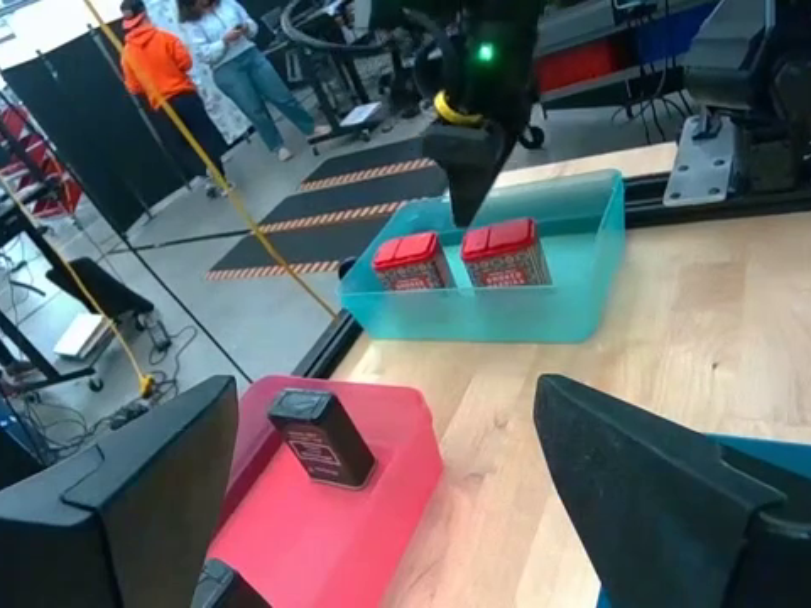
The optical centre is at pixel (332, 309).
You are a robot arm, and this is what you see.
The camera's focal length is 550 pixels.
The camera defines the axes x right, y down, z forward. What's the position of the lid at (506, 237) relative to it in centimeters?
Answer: [15.4, -6.4, 48.7]
